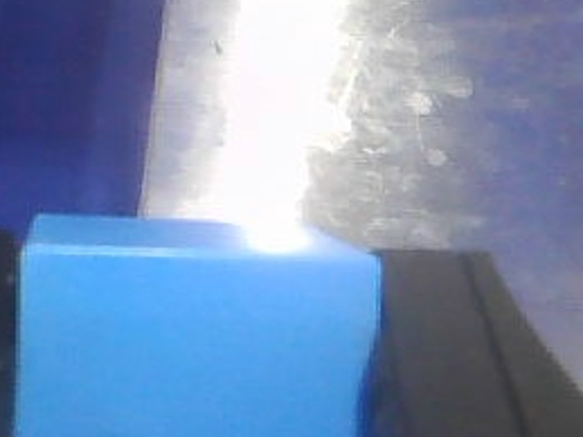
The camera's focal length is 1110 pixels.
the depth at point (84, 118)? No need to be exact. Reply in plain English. Somewhere near 42 inches.
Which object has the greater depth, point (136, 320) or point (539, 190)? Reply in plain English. Point (539, 190) is further away.
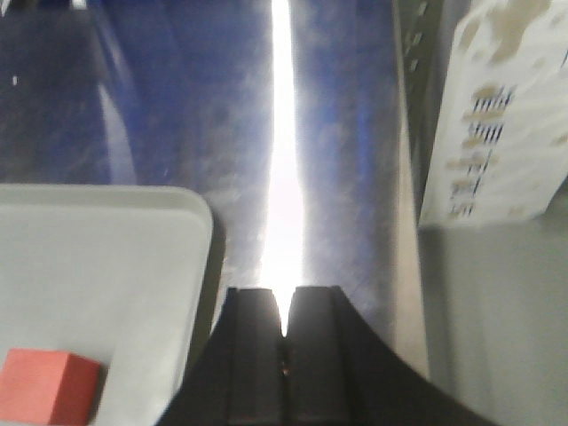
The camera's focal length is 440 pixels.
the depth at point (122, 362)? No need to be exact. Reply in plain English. Somewhere near 10 inches.
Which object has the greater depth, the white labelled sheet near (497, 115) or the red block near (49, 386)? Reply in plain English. The white labelled sheet is further away.
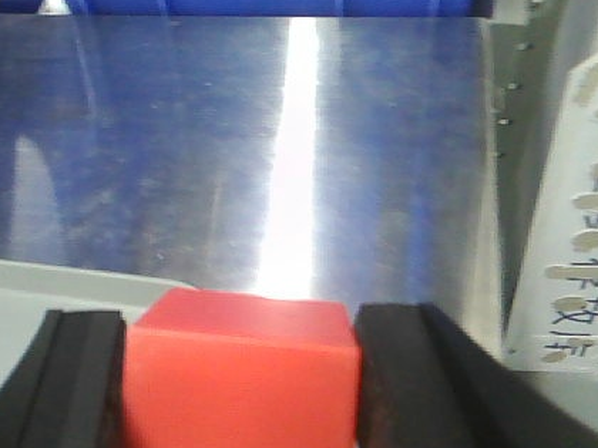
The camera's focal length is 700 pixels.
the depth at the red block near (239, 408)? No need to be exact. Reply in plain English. Somewhere near 4 inches.
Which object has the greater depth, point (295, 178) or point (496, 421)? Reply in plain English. Point (295, 178) is further away.
